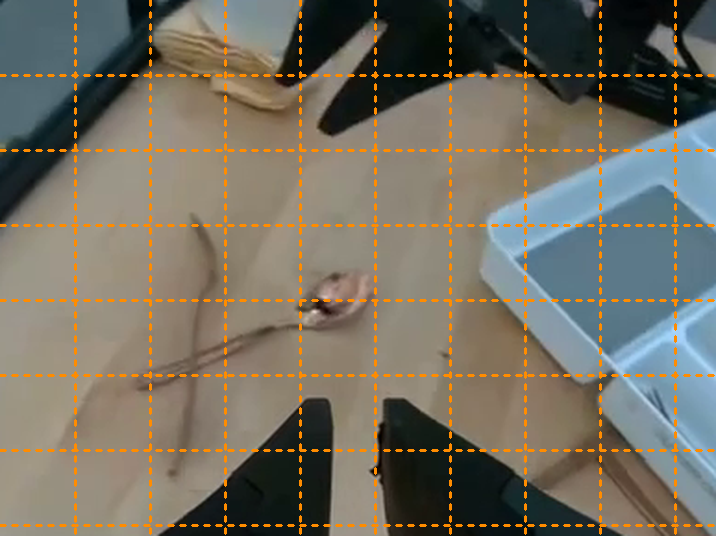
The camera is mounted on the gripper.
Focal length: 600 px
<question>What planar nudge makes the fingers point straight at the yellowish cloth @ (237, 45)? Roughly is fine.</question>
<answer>left: 7 cm, up: 10 cm</answer>
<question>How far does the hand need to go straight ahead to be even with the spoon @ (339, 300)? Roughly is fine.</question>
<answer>27 cm</answer>
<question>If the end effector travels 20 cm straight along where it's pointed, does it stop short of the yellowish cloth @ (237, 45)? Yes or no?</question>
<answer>yes</answer>
